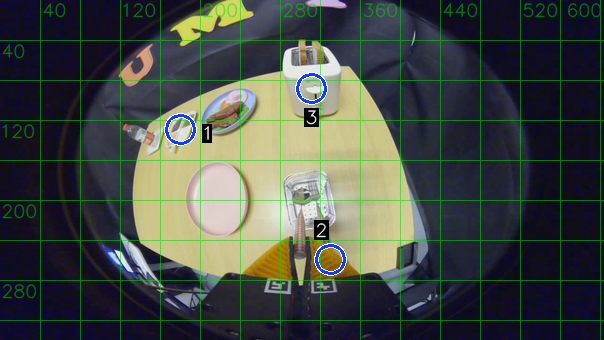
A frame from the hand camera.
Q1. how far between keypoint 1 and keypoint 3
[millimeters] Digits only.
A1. 510

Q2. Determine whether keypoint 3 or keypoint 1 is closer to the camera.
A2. keypoint 3

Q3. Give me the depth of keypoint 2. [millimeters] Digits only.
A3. 95

